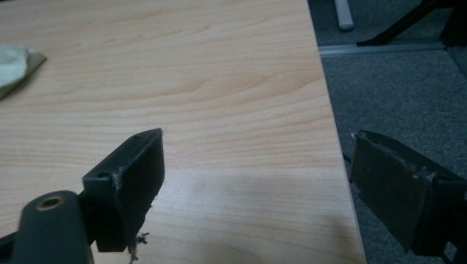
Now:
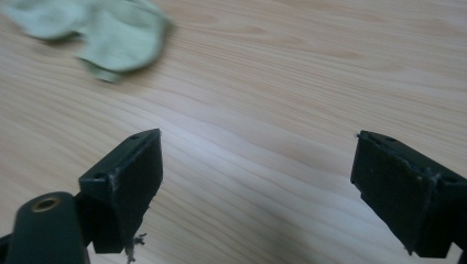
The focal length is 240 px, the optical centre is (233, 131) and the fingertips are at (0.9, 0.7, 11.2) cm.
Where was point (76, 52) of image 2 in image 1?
out of view
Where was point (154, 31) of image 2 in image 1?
[21, 60]
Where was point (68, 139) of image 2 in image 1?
out of view
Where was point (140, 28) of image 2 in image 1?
[10, 63]
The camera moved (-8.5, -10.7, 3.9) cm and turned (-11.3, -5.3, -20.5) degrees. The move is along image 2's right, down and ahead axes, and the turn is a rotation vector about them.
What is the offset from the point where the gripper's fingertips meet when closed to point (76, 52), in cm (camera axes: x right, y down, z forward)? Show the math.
Same point in image 1: out of view, so can't triangulate
Estimated depth ≈ 21.7 cm
Right of the camera ≈ -14.3 cm
Down from the camera ≈ -7.3 cm
Offset = (right, down, depth) − fingertips = (-14.3, -7.3, 21.7) − (0.9, 0.7, 11.2) = (-15.2, -8.0, 10.5) cm
If I closed now, would that point be between the fingertips? no
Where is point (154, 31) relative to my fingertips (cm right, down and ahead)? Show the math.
Same point in image 1: (21, 60)
Lens distortion: small
Without the rotation = (21, 60) rotated by (11.3, 5.3, 20.5) degrees = (84, -59)
Parallax in y = -59 − 31 = -90 px
Pixels from centre = -59 − 131 = -190 px
Depth = (focal length × move down − pixels from centre × move ahead) / parallax = (240 × (-10.7) − (-190) × 3.9) / (-90) = (-2568 − (-741)) / (-90) = -1827 / (-90) = 20.3 cm
Right of the camera = (x − centre x) × depth / focal length = (154 − 233) × 20.3 / 240 = -6.7 cm
Down from the camera = (y − centre y) × depth / focal length = (31 − 131) × 20.3 / 240 = -8.5 cm
Offset = (right, down, depth) − fingertips = (-6.7, -8.5, 20.3) − (0.9, 0.7, 11.2) = (-7.6, -9.2, 9.1) cm
If I closed now, would that point be between the fingertips? no
